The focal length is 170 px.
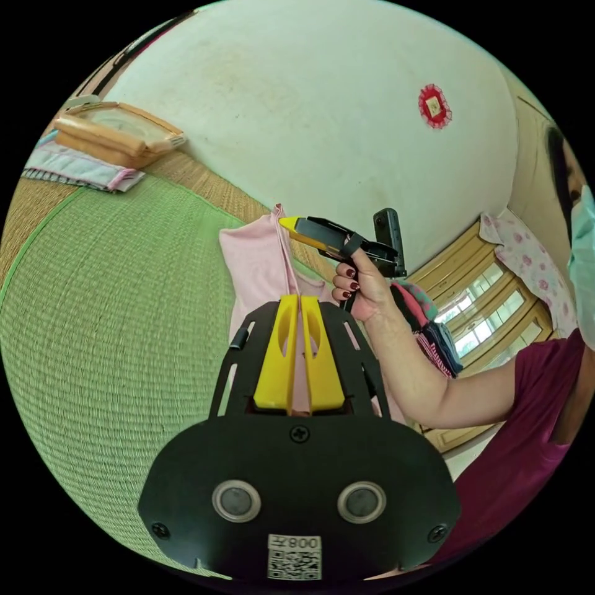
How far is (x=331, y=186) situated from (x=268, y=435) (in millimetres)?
987

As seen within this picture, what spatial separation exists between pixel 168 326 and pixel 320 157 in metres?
0.864

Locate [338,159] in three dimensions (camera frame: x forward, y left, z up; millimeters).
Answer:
(646, -184, 673)

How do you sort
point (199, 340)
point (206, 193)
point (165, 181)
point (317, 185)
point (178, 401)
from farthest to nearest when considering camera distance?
point (317, 185), point (206, 193), point (165, 181), point (199, 340), point (178, 401)

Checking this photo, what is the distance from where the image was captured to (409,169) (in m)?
0.684

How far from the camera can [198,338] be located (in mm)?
238

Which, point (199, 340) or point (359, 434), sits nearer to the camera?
point (359, 434)

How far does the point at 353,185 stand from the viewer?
2.548 feet

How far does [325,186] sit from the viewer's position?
772mm

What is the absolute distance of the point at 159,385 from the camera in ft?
0.511

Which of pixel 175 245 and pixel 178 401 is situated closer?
pixel 178 401

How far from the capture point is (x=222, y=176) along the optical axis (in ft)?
2.081

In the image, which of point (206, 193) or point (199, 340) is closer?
point (199, 340)

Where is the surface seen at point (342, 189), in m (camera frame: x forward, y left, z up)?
(0.799, -0.227, 0.598)

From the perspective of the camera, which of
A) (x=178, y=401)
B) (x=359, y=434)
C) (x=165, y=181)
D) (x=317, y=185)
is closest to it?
(x=359, y=434)

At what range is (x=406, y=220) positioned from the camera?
1.020 metres

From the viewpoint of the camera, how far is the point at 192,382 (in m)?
0.193

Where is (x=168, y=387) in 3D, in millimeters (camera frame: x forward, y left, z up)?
(164, 162, -104)

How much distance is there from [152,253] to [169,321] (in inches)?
5.32

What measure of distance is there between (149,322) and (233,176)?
77.2cm

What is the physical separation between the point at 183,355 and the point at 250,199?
0.780 meters

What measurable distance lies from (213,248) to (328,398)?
0.413 metres

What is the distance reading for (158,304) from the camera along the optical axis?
0.684 ft
